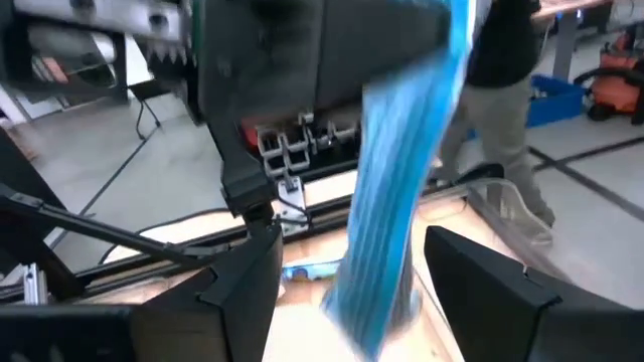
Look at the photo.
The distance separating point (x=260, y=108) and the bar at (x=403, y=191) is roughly 5.5 cm.
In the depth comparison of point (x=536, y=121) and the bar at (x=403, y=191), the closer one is the bar at (x=403, y=191).
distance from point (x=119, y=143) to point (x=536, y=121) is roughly 473.3 cm
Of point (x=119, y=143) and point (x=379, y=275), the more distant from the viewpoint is point (x=119, y=143).
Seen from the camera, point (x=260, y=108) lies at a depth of 10.8 cm.
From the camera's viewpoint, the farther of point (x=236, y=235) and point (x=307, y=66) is point (x=236, y=235).
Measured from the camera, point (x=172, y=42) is 11.2 cm away.
